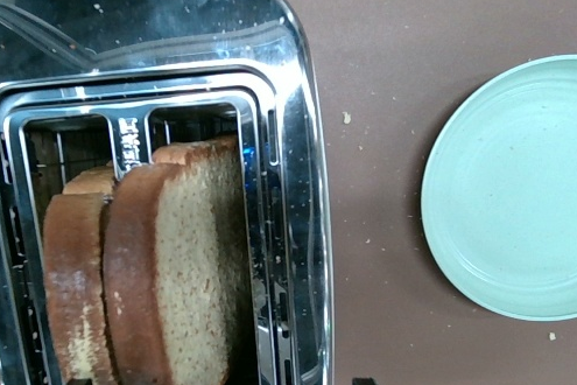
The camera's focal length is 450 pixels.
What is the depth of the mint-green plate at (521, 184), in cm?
34.5
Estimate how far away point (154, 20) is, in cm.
17.1
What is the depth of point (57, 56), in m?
0.175
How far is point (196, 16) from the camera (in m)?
0.170
